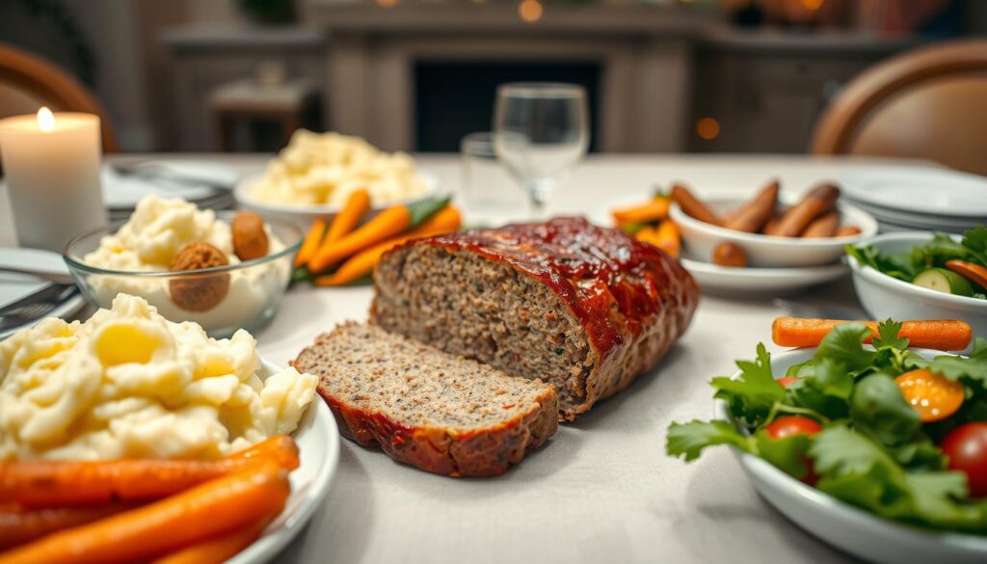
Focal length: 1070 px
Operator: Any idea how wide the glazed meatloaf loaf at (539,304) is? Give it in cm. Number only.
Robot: 12.2
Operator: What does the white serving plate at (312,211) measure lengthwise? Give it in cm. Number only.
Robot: 16.4
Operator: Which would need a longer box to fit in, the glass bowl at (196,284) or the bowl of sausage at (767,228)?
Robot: bowl of sausage
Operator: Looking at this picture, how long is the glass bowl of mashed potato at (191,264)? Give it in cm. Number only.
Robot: 14.7
